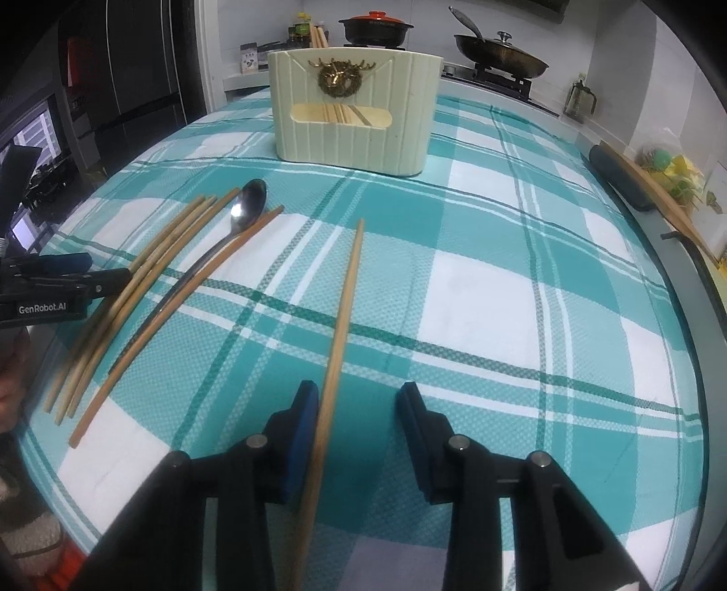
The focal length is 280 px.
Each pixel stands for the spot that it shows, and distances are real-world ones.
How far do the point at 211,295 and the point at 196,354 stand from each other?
4.0 cm

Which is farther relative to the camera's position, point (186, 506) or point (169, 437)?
point (169, 437)

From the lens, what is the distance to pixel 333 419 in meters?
0.118

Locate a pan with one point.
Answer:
(500, 54)

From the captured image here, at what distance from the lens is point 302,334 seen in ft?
0.466

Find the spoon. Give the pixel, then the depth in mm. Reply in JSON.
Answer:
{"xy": [245, 209], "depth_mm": 184}

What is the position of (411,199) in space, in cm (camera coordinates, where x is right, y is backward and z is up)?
(4.5, -21.9, 9.7)

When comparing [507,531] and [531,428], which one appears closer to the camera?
[507,531]

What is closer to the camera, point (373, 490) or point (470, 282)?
point (373, 490)

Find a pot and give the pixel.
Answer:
(374, 27)

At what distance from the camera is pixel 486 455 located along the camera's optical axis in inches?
2.64

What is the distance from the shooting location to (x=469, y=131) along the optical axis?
0.362 m

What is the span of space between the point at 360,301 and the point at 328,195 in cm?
11.2

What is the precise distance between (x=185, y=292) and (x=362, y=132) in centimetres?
19.7

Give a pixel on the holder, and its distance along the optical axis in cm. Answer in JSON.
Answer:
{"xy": [355, 113], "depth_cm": 19.9}

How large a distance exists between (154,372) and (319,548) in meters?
0.122

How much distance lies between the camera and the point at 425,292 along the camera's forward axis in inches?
6.37

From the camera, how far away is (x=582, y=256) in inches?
7.74

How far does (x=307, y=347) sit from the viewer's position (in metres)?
0.139

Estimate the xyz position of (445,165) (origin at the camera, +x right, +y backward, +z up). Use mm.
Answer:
(97, -268, 166)

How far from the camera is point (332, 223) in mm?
195

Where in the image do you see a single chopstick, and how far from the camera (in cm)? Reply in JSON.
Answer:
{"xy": [345, 309], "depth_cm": 15.2}
